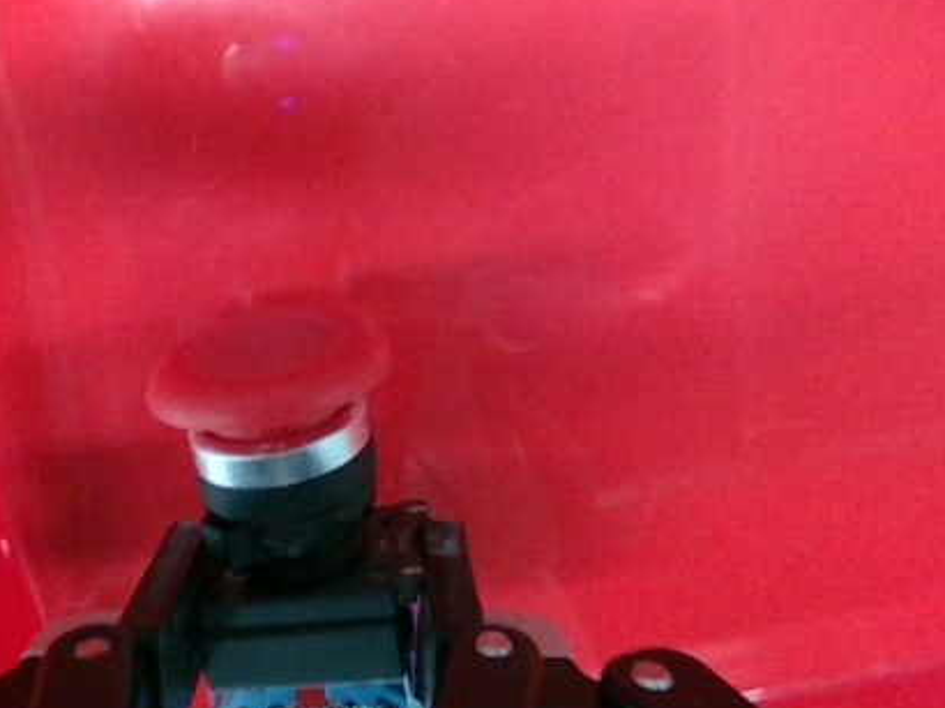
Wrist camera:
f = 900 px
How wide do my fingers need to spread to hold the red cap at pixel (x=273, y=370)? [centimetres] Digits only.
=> 3.8
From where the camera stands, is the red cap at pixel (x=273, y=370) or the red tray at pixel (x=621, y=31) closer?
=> red cap
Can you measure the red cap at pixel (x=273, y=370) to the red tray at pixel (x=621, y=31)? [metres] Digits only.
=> 0.091
